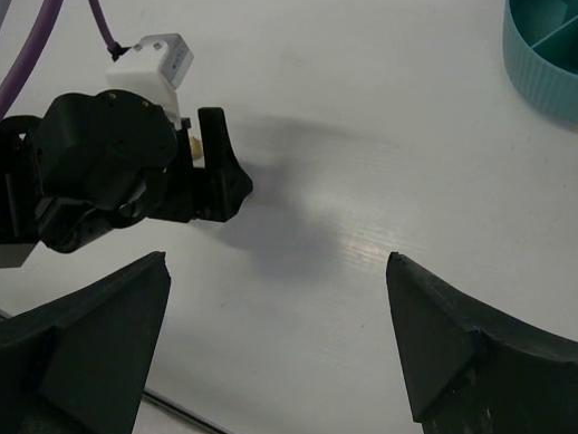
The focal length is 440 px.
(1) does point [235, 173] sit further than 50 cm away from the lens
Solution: No
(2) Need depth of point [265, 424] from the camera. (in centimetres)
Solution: 41.0
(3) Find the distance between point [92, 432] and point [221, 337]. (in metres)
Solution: 0.358
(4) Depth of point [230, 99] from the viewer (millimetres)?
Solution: 500
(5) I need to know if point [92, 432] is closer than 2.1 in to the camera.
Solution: No
